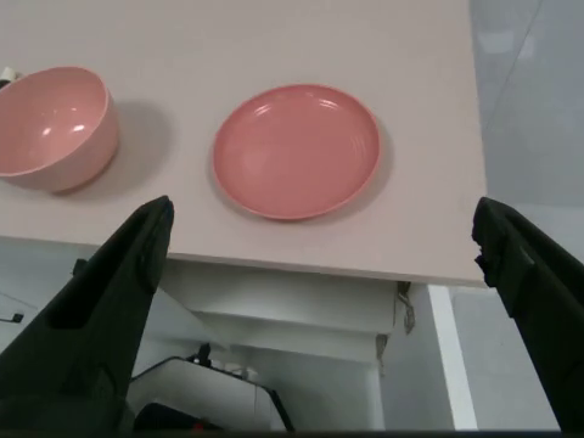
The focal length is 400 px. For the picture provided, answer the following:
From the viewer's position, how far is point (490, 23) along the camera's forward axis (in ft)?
2.430

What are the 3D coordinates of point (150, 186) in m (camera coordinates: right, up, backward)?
(-0.152, 0.034, -0.427)

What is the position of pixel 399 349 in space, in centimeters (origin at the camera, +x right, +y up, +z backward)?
(15.2, -18.6, -56.1)

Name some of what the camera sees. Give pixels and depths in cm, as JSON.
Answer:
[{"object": "plate", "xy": [295, 149], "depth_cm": 42.3}]

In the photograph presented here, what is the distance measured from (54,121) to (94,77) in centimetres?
8.0

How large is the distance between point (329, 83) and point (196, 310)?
1.566ft

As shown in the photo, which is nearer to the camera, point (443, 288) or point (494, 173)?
point (443, 288)

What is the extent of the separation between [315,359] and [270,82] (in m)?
0.782

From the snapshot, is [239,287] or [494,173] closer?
[239,287]

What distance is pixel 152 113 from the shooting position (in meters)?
0.478

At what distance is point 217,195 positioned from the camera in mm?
409

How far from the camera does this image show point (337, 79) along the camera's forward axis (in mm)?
462

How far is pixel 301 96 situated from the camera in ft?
1.423

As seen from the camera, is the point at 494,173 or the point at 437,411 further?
the point at 494,173

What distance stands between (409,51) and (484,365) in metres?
0.802

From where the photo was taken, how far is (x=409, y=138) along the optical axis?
408 mm

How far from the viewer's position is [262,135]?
433 millimetres

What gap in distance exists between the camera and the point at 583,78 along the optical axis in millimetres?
817
